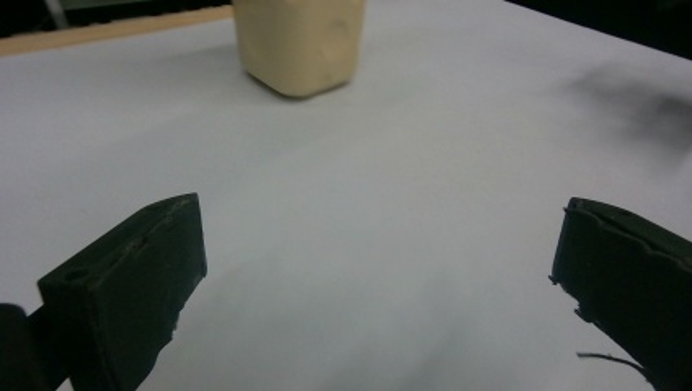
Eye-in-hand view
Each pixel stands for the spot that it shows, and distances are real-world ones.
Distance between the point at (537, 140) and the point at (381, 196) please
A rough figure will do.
0.15 m
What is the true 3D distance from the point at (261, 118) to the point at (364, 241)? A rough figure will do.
0.13 m
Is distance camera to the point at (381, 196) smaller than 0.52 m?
yes
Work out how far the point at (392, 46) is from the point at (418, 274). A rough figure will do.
0.29 m
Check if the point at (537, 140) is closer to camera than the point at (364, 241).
no
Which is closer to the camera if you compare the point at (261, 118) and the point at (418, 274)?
the point at (418, 274)
